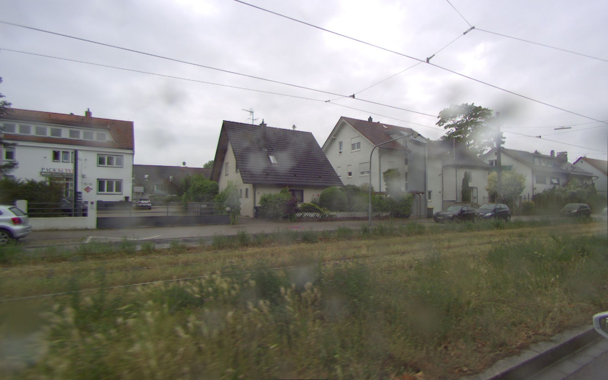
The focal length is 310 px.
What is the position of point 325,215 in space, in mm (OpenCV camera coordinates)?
(1466, 1669, 23724)

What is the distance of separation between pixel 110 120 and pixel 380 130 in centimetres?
3513

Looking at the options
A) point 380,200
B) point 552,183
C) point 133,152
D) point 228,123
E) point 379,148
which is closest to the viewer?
point 380,200

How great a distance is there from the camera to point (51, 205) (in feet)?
52.6

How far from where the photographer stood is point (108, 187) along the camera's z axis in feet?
125

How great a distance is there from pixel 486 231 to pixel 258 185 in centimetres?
1725

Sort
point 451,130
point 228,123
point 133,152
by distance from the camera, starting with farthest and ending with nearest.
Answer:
point 451,130
point 133,152
point 228,123

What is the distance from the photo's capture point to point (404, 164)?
34.8 metres

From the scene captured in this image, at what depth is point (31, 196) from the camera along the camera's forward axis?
15571mm

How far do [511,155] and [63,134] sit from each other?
207 ft

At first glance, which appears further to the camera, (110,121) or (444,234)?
(110,121)

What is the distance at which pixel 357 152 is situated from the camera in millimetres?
35817

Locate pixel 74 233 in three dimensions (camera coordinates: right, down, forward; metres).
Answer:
(-11.77, 2.02, 15.86)

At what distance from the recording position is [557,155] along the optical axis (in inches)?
2460

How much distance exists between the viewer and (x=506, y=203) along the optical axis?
44.0 metres

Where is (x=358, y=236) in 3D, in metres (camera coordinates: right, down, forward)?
(2.16, 1.74, 12.96)

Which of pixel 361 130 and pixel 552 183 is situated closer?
pixel 361 130

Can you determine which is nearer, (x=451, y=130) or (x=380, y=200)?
(x=380, y=200)

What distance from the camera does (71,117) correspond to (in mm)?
39346

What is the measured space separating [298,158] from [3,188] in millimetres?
20849

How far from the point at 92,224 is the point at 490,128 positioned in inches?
2877

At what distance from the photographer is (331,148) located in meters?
40.3

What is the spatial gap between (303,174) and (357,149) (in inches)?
388
